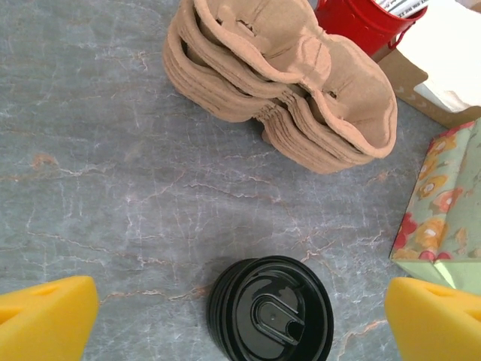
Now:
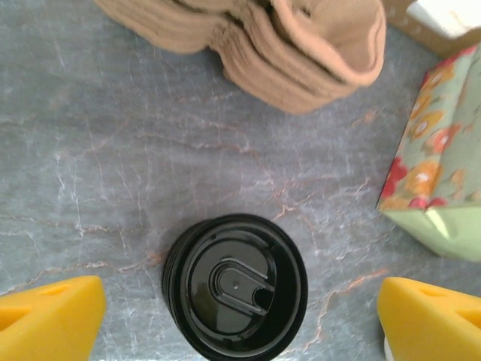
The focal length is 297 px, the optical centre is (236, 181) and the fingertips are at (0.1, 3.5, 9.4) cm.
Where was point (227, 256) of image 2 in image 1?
[265, 292]
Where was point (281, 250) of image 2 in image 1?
[311, 288]
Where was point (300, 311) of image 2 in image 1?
[327, 343]
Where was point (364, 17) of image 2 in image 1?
[380, 102]
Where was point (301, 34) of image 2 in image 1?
[334, 120]
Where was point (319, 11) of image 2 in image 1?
[344, 94]
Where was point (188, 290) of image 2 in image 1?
[236, 317]
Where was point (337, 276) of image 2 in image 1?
[355, 318]
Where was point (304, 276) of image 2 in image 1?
[330, 312]
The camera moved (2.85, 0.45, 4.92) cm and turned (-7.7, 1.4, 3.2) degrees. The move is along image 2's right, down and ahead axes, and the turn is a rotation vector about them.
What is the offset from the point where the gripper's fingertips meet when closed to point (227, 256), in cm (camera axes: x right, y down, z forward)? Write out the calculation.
Match in image 1: (265, 292)
Lens distortion: small
Without the rotation = (265, 292) rotated by (7.7, -1.4, -3.2) degrees = (262, 247)
Parallax in x = 262 − 227 = 35 px
Pixels from centre = 262 − 236 = 26 px
Depth = (focal length × move right − pixels from centre × move ahead) ÷ parallax = (297 × 2.85 − 26 × 4.92) ÷ 35 = (846.45 − 127.92) ÷ 35 = 718.53 ÷ 35 = 20.5 cm
Right of the camera = (x − centre x) × depth ÷ focal length = (227 − 236) × 20.5 ÷ 297 = -0.6 cm
Down from the camera = (y − centre y) × depth ÷ focal length = (256 − 181) × 20.5 ÷ 297 = 5.2 cm
Offset = (right, down, depth) − fingertips = (-0.6, 5.2, 20.5) − (0.1, 3.5, 9.4) = (-0.7, 1.7, 11.1) cm
Is that point where the fingertips would close? no
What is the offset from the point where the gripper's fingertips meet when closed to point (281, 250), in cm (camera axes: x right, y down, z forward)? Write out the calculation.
Match in image 1: (311, 288)
Lens distortion: small
Without the rotation = (311, 288) rotated by (7.7, -1.4, -3.2) degrees = (305, 240)
Parallax in x = 305 − 281 = 24 px
Pixels from centre = 305 − 236 = 69 px
Depth = (focal length × move right − pixels from centre × move ahead) ÷ parallax = (297 × 2.85 − 69 × 4.92) ÷ 24 = (846.45 − 339.48) ÷ 24 = 506.97 ÷ 24 = 21.1 cm
Right of the camera = (x − centre x) × depth ÷ focal length = (281 − 236) × 21.1 ÷ 297 = 3.2 cm
Down from the camera = (y − centre y) × depth ÷ focal length = (250 − 181) × 21.1 ÷ 297 = 4.9 cm
Offset = (right, down, depth) − fingertips = (3.2, 4.9, 21.1) − (0.1, 3.5, 9.4) = (3.1, 1.4, 11.7) cm
Is that point where the fingertips would close? no
